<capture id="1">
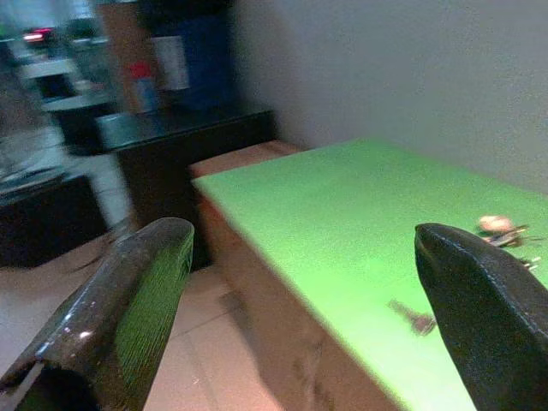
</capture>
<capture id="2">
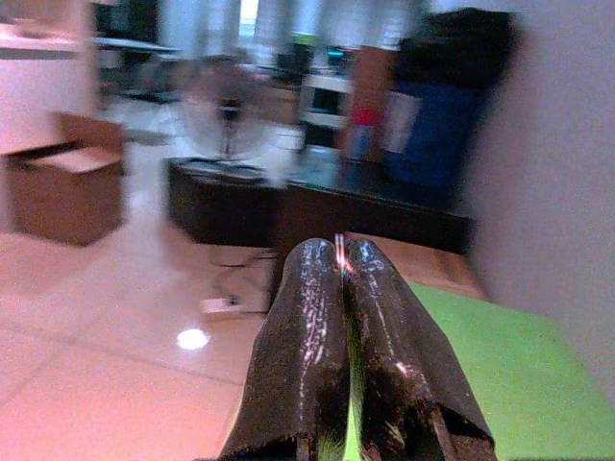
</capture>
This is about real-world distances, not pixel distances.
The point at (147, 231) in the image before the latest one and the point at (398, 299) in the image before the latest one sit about 370 mm from each other.
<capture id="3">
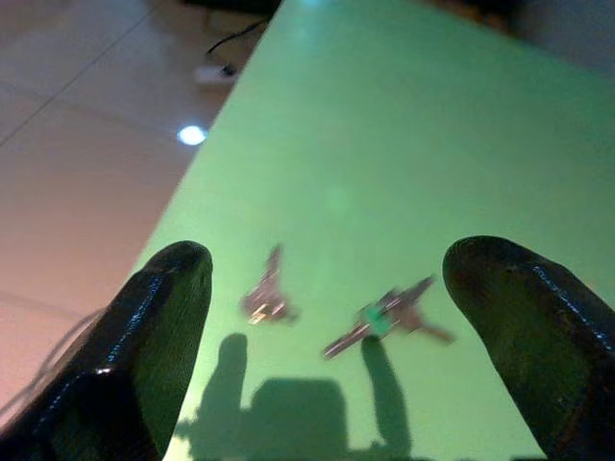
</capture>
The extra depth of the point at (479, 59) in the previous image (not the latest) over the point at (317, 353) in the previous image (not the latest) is 917 mm.
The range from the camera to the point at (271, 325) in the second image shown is 68 mm.
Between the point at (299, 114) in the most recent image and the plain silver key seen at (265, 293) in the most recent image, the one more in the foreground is the plain silver key seen at (265, 293) in the most recent image.
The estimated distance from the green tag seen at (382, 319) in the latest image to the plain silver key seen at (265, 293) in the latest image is 67 mm.
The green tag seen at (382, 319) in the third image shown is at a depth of 216 mm.
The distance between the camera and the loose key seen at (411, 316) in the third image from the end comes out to 376 mm.
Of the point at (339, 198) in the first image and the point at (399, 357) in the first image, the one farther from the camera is the point at (339, 198) in the first image.
